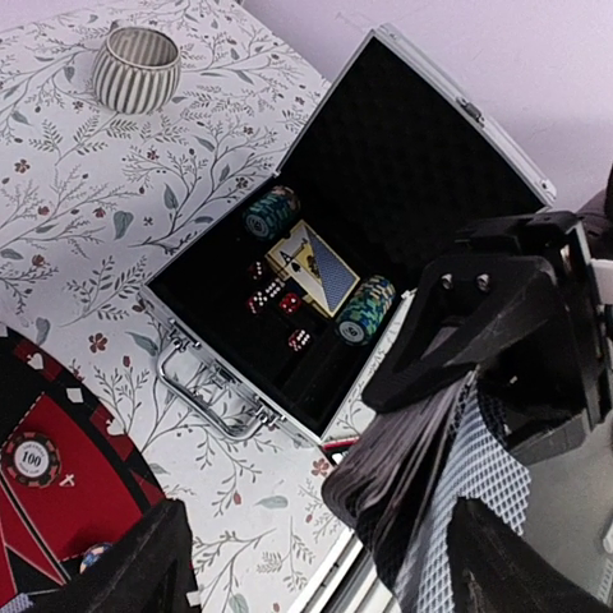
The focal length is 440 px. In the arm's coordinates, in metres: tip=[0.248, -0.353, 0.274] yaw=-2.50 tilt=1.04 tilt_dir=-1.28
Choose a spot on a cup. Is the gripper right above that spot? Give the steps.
Cup: at (136, 79)
Going straight down, the gripper lands at: (148, 508)
Offset right in the image ~ -0.102 m
Offset up in the image ~ 0.386 m
Image right, in the arm's axes = (cos(yaw), sin(yaw)) = (cos(-2.50), sin(-2.50)) = (-0.801, -0.598)
Image up, in the arm's axes = (-sin(yaw), cos(yaw)) = (0.598, -0.801)
Move = offset right * image right + offset up * image up = -0.102 * (-0.801, -0.598) + 0.386 * (0.598, -0.801) = (0.313, -0.248) m
Goal = tip + move = (0.248, -0.353) + (0.313, -0.248) = (0.561, -0.601) m
Distance to move = sqrt(0.313**2 + (-0.248)**2) = 0.399 m
Lined up (within 0.02 m)? 0.399 >= 0.02, so no
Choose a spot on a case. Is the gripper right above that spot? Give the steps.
Case: at (396, 160)
Going straight down, the gripper lands at: (148, 508)
Offset right in the image ~ 0.145 m
Offset up in the image ~ 0.294 m
Image right, in the arm's axes = (cos(yaw), sin(yaw)) = (cos(-2.50), sin(-2.50)) = (-0.801, -0.598)
Image up, in the arm's axes = (-sin(yaw), cos(yaw)) = (0.598, -0.801)
Move = offset right * image right + offset up * image up = 0.145 * (-0.801, -0.598) + 0.294 * (0.598, -0.801) = (0.060, -0.322) m
Goal = tip + move = (0.248, -0.353) + (0.060, -0.322) = (0.308, -0.675) m
Distance to move = sqrt(0.060**2 + (-0.322)**2) = 0.328 m
Lined up (within 0.02 m)? 0.328 >= 0.02, so no
